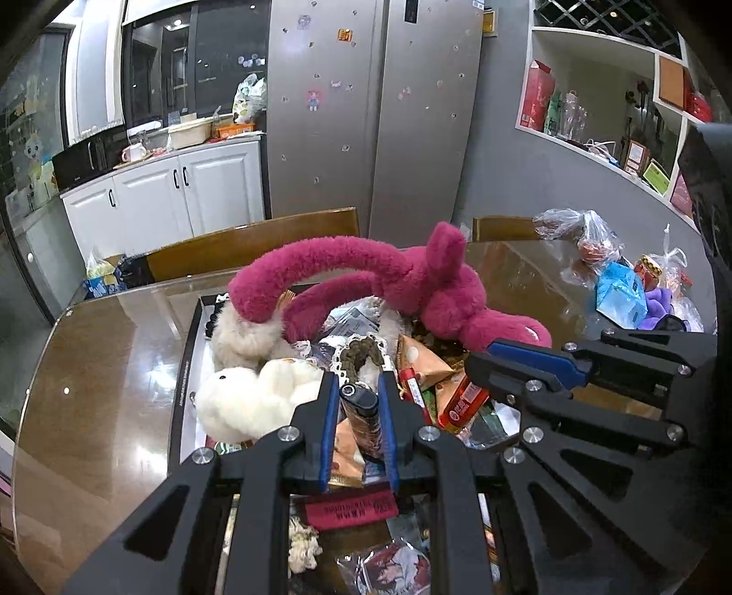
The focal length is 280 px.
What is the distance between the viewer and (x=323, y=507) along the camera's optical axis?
16.3 centimetres

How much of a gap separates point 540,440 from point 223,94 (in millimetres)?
2035

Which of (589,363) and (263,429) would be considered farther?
(263,429)

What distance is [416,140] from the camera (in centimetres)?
104.3

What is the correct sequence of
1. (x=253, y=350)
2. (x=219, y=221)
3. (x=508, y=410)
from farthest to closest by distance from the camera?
(x=219, y=221) → (x=508, y=410) → (x=253, y=350)

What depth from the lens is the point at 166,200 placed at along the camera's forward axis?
1.208m

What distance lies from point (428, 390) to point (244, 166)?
1.475 m

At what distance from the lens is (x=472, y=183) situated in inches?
47.84

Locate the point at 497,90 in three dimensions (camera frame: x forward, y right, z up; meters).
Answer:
(0.858, 0.616, 0.956)

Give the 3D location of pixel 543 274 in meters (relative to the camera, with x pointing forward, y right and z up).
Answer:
(0.444, 0.346, 0.059)

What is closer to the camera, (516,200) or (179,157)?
(516,200)

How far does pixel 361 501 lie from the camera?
16.9cm

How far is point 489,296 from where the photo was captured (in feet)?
1.250

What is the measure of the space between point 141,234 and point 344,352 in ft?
5.578

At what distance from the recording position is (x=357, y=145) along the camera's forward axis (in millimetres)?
1008

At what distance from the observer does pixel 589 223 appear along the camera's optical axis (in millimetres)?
510

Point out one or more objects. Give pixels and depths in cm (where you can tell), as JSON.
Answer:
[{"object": "table", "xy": [104, 366]}, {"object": "box", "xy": [185, 366], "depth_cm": 21.5}, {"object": "white toy", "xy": [247, 402], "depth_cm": 15.2}, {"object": "fridge", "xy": [375, 115], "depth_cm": 93.5}, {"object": "lighter", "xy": [361, 408], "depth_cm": 11.3}, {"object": "plush", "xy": [425, 283], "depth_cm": 21.0}]

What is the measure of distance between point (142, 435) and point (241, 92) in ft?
5.299
